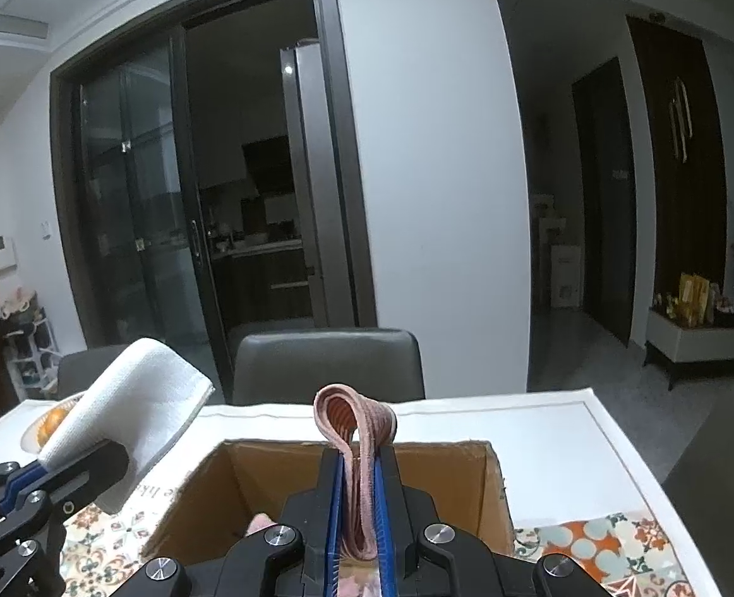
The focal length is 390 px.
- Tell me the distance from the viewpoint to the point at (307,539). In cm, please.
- The camera is 7.3 centimetres from the point at (307,539).
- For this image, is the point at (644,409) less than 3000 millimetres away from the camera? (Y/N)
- Y.
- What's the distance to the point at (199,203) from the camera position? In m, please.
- Close to 1.544 metres.
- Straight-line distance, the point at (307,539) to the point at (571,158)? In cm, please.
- approx 379.3 centimetres
